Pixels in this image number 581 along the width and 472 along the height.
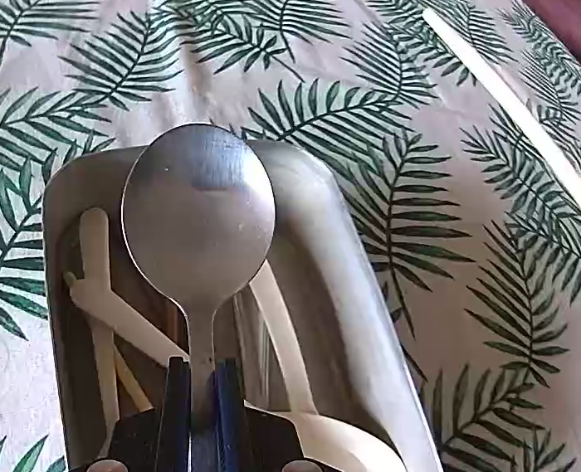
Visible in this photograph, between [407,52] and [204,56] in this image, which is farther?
[407,52]

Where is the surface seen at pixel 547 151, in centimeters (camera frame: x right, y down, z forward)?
(21.7, -7.0, 38.5)

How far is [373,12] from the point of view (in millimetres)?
433

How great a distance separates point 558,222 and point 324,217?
217 mm

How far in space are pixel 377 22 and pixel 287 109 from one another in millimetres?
166

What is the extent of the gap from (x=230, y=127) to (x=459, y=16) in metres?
0.336

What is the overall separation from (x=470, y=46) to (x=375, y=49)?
0.124 m

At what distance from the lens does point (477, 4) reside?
528mm

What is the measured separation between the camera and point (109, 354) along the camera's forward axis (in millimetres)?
191

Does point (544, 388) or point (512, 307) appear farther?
point (512, 307)

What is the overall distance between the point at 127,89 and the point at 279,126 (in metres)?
0.096

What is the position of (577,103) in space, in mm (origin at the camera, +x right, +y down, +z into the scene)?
(307, -137, 465)

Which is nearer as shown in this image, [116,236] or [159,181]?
[159,181]

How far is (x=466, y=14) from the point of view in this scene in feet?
1.630

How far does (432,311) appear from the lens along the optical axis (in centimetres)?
26.4

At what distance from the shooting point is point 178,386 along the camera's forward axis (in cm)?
10.6

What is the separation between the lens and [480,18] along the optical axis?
0.504 meters

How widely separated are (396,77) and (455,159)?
8.4cm

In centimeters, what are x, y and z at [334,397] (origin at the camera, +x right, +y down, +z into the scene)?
(2.1, 7.1, 21.7)

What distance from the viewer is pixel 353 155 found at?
310 millimetres

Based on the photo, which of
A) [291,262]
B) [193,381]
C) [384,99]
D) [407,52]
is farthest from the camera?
[407,52]

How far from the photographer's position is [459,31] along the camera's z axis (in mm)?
463

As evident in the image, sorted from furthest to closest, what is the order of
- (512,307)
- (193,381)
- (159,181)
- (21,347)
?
(512,307), (21,347), (159,181), (193,381)
